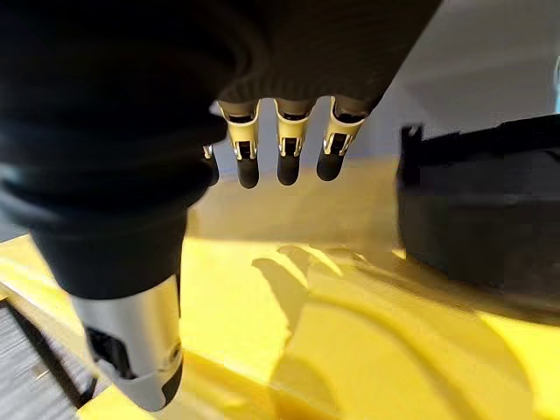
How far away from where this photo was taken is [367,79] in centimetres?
8.0

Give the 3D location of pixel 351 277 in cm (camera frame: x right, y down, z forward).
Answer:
(5.5, 3.6, 18.0)

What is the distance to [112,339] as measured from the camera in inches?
2.66

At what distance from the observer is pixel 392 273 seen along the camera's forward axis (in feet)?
0.584

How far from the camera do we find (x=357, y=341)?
14.1 cm

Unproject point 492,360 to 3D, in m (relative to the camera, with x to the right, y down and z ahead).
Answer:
(0.098, 0.060, 0.120)

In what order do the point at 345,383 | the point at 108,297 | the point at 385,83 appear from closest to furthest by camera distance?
the point at 108,297, the point at 385,83, the point at 345,383

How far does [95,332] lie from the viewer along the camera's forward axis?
0.219 ft

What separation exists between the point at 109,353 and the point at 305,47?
88mm

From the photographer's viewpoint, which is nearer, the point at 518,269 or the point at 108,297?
the point at 108,297

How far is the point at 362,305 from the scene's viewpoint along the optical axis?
0.159m

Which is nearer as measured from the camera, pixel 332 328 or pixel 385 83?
pixel 385 83

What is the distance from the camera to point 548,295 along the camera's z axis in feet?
0.434

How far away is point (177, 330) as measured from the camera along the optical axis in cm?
7.9

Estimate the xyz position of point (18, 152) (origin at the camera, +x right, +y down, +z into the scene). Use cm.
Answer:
(-4.0, -1.1, 4.4)

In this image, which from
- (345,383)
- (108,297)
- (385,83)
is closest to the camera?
(108,297)

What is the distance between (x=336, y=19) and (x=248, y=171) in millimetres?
118

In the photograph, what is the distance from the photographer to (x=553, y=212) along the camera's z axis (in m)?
0.121

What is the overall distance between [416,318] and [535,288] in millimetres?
58

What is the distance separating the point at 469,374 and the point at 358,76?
128mm

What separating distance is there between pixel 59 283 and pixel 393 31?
9.3cm

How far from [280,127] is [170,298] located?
0.362 feet

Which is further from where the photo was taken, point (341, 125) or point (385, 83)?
point (341, 125)
